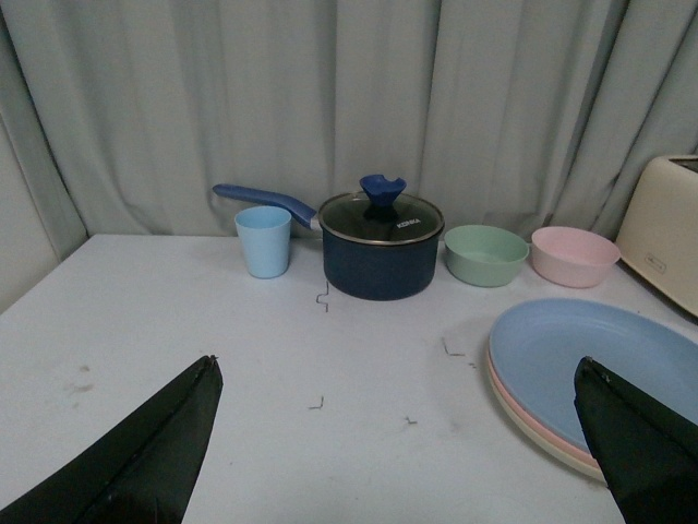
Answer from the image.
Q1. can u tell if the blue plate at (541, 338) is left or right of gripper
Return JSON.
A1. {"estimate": "right"}

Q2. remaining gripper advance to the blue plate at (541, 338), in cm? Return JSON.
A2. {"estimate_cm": 30.6}

